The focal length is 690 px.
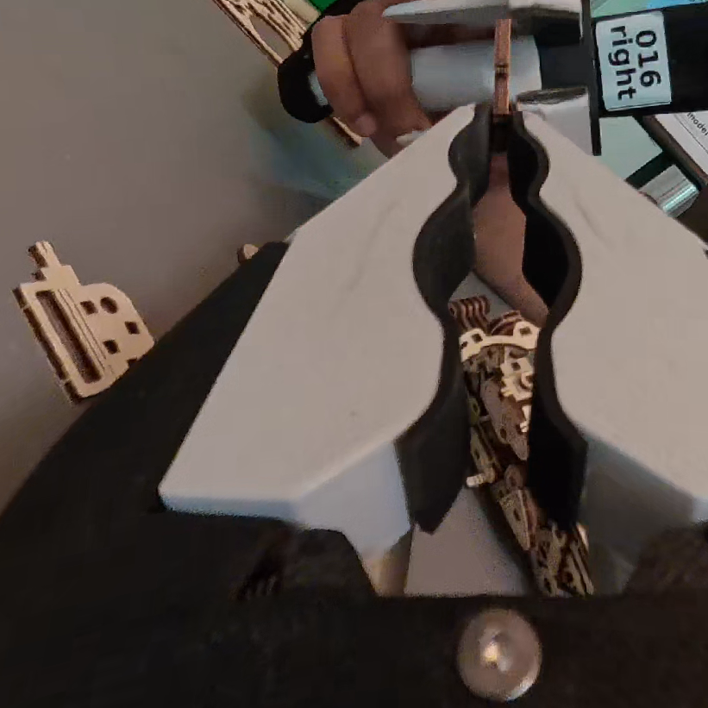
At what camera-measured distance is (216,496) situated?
7.4 centimetres

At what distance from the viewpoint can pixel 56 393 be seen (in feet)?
0.503

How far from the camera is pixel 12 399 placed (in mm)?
146

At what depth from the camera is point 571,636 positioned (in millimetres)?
56

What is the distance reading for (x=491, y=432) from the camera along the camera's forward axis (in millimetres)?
260

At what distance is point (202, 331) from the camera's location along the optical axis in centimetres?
8.9

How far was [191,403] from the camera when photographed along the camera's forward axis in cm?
8.2

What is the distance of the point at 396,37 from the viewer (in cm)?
23.2

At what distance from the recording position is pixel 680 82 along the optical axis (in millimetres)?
248

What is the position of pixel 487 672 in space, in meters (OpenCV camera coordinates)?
(0.011, 0.022, 0.058)
